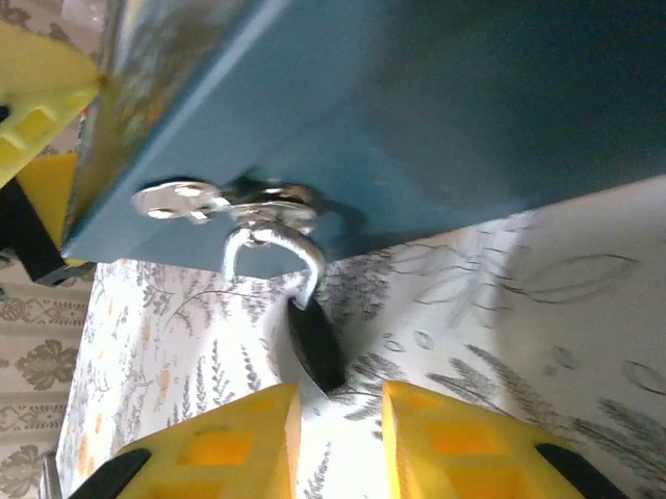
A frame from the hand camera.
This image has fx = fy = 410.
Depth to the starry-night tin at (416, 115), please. 6.1cm
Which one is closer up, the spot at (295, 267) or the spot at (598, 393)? The spot at (598, 393)
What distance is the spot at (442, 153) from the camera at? 7.0cm
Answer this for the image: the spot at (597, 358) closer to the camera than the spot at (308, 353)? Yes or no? Yes
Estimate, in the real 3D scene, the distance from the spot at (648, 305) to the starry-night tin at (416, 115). 5.3cm
